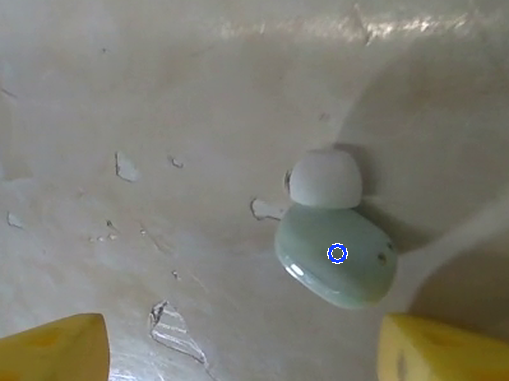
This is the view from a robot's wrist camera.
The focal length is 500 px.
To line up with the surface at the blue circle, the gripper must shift right.
